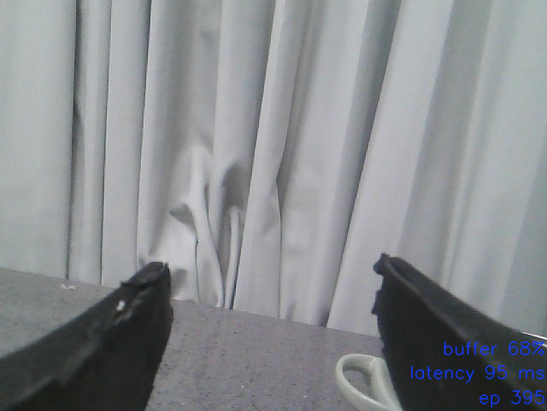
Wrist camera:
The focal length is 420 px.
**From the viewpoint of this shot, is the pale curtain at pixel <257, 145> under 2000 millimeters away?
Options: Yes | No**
Yes

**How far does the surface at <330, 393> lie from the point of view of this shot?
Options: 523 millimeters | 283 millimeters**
523 millimeters

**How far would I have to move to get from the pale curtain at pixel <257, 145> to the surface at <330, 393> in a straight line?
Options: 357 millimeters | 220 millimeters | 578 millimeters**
357 millimeters

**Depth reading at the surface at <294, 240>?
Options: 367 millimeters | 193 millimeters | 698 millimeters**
698 millimeters

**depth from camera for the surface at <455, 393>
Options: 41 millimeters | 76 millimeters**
76 millimeters

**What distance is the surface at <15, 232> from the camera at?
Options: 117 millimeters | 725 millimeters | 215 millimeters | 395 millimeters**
725 millimeters

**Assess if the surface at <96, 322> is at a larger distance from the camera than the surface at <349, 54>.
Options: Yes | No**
No

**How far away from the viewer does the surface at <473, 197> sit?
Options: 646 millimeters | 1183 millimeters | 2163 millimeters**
646 millimeters

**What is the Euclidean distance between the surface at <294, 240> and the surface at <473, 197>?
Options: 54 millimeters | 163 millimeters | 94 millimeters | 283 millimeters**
283 millimeters

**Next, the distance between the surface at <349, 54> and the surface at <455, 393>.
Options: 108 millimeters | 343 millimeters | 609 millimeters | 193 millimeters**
609 millimeters

